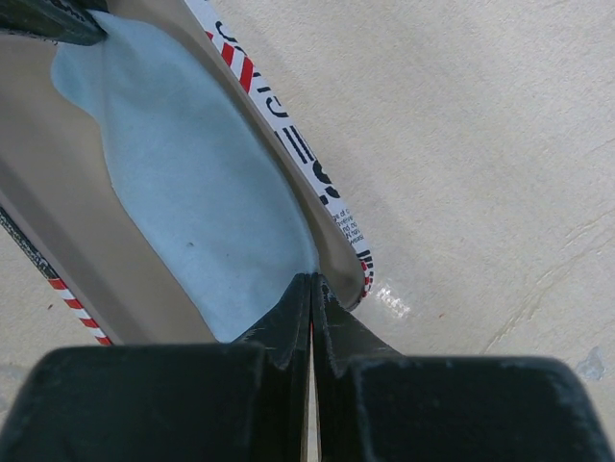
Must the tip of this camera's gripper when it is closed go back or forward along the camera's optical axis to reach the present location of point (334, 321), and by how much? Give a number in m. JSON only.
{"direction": "back", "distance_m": 0.055}

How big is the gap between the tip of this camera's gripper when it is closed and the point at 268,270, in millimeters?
18

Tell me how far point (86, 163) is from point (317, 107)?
0.334 feet

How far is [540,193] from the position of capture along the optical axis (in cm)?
18.8

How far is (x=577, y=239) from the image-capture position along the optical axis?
0.192 meters

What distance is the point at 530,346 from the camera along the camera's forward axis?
0.195 metres

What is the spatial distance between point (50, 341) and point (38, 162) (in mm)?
83

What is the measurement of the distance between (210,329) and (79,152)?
92 mm

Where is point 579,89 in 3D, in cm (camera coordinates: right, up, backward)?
(13.1, 7.3, -18.4)

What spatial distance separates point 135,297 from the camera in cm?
15.0

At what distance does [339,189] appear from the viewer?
17.9 centimetres

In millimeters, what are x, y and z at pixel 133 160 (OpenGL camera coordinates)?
(-71, 30, -147)

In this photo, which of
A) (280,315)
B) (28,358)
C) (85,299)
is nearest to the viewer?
(280,315)

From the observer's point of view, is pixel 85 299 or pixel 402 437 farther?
pixel 85 299

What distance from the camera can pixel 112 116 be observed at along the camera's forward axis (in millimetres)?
140

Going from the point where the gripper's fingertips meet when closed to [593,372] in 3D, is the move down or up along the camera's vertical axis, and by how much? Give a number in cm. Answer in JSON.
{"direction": "down", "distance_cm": 5.4}

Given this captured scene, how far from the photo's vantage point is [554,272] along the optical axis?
0.192 meters

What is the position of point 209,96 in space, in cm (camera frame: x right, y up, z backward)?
(-3.8, 5.0, -13.5)

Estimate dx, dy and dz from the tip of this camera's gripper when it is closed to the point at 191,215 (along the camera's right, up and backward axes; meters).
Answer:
(-0.048, 0.027, -0.003)

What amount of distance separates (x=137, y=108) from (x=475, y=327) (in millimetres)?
182

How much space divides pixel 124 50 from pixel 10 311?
130 mm

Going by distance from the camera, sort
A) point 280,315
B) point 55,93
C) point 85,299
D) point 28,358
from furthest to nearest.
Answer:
point 28,358, point 55,93, point 85,299, point 280,315

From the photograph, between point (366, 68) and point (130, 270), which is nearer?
point (130, 270)

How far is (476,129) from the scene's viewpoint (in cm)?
18.2

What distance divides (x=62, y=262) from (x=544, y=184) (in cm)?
21.3

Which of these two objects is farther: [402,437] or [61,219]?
[61,219]

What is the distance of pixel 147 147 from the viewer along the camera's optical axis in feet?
0.474
